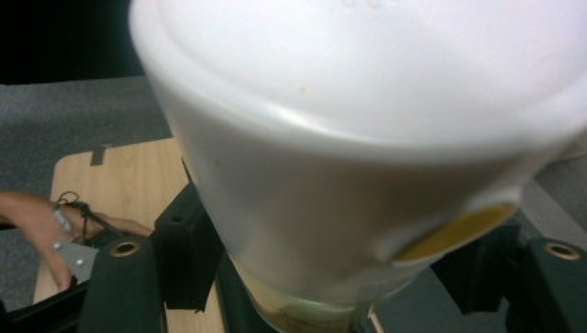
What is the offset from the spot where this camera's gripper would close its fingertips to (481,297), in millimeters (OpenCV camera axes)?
(38, 26, -38)

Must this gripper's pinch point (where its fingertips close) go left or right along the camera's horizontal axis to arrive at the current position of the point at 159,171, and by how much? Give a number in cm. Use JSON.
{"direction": "left", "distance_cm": 26.1}

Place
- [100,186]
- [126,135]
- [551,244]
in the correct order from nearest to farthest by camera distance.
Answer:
[551,244] → [100,186] → [126,135]

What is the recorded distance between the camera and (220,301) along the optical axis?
0.425 m

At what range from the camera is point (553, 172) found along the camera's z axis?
2.127m

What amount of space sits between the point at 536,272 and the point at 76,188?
64.0 cm

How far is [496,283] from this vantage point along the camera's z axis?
0.074m

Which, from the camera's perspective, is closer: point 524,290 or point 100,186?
point 524,290

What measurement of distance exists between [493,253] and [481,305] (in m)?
0.014

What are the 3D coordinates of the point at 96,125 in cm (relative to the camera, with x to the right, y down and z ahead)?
(-92.7, -19.1, 140.8)

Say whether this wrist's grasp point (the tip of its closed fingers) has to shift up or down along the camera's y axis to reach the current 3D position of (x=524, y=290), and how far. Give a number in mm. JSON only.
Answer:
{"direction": "down", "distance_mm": 21}

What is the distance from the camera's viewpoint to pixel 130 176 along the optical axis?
0.555 m

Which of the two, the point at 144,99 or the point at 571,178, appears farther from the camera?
the point at 571,178

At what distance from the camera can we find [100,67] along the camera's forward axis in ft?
4.559

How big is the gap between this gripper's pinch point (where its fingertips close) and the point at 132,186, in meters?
0.526

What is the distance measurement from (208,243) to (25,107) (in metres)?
1.876

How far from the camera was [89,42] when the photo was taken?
130.0 centimetres

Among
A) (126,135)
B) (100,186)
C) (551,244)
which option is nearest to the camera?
(551,244)

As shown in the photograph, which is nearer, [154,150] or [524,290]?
[524,290]

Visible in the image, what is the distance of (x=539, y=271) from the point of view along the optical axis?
2.38 inches

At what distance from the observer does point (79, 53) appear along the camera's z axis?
4.336ft

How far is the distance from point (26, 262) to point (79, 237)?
3.270 feet

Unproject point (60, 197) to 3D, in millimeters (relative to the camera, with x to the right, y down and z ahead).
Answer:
(-403, 54, 516)

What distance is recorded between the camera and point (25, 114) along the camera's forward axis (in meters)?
1.411

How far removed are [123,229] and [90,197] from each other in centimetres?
17.3

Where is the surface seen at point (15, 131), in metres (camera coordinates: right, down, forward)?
(-1.251, -0.158, 1.349)
